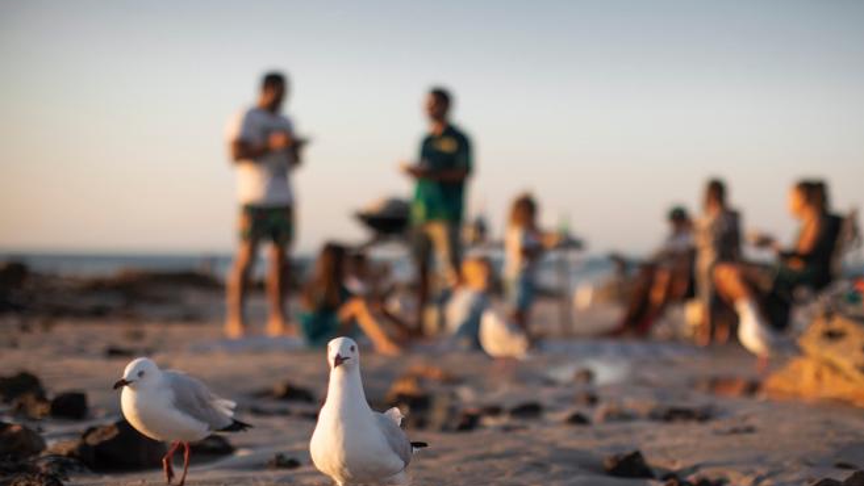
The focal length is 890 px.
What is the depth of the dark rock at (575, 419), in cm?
709.0
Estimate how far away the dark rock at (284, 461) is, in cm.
530.5
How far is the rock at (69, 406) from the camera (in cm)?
637.5
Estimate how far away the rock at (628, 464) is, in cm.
545.3
